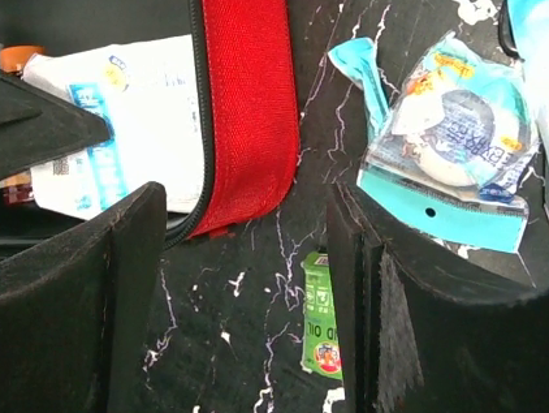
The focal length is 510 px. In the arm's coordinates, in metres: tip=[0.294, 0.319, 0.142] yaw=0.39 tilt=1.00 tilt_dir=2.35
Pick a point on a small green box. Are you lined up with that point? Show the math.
Small green box: at (321, 356)
Spot straight below the gripper: (369, 170)
Error right in the picture ≈ -0.021 m
Error up in the picture ≈ -0.092 m
Picture right, in the arm's axes = (cos(yaw), sin(yaw)) = (cos(0.39), sin(0.39)) = (0.925, 0.380)
Picture up, in the arm's axes = (-sin(yaw), cos(yaw)) = (-0.380, 0.925)
Move = error right × picture right + error up × picture up = -0.021 × (0.925, 0.380) + (-0.092) × (-0.380, 0.925) = (0.016, -0.093) m
Target = tip + move = (0.294, 0.319) + (0.016, -0.093) = (0.310, 0.226) m
Distance to move = √(0.016² + (-0.093)²) = 0.094 m
Lined up (within 0.02 m)? 0.094 ≥ 0.02, so no
